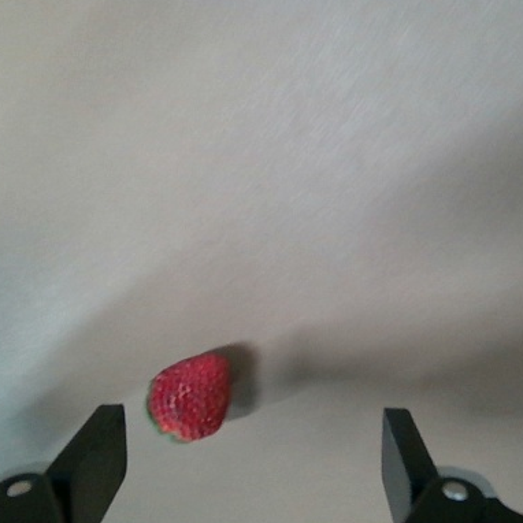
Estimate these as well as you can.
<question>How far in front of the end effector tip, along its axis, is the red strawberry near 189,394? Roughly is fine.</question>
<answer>About 1 inch.</answer>
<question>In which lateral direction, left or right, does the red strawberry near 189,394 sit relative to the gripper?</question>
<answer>Left.</answer>
